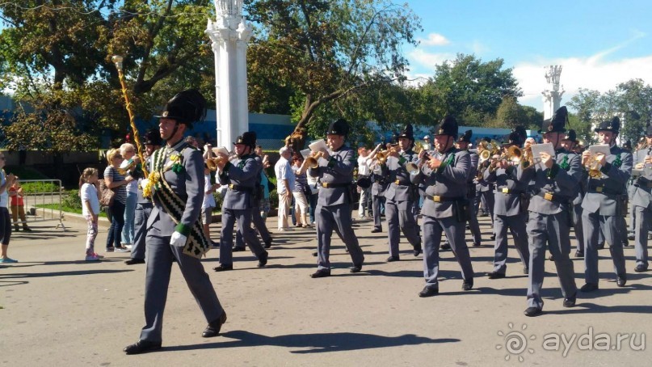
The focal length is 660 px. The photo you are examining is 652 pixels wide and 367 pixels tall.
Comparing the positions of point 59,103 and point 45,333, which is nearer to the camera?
point 45,333

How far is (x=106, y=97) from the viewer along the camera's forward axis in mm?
23875

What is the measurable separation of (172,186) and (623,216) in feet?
18.9

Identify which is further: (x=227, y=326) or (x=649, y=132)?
(x=649, y=132)

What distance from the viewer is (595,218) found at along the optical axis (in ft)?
26.9

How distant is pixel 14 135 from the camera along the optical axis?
964 inches

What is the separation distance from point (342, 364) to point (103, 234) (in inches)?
418

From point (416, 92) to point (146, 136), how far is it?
19734 mm

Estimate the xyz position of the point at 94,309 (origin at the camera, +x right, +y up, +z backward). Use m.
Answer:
(-2.58, -1.40, -7.30)

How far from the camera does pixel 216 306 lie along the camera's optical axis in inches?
237

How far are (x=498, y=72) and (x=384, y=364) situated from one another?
78.0m

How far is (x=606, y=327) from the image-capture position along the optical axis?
6301 mm

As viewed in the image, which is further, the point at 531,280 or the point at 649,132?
the point at 649,132

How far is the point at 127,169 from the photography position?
401 inches

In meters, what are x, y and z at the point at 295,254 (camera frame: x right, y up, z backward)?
(-0.53, -1.22, -11.31)

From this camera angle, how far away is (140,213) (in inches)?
405

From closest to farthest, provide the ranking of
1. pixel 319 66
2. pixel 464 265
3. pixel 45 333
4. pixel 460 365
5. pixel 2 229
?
pixel 460 365 → pixel 45 333 → pixel 464 265 → pixel 2 229 → pixel 319 66

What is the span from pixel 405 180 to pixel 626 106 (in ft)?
92.4

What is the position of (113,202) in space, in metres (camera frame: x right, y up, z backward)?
(-3.67, -0.33, -11.34)

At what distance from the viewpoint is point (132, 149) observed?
10984 millimetres

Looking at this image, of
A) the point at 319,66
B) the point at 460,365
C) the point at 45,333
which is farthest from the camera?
the point at 319,66

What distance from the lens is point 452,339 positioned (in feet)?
19.5

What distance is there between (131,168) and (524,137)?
6.51 metres
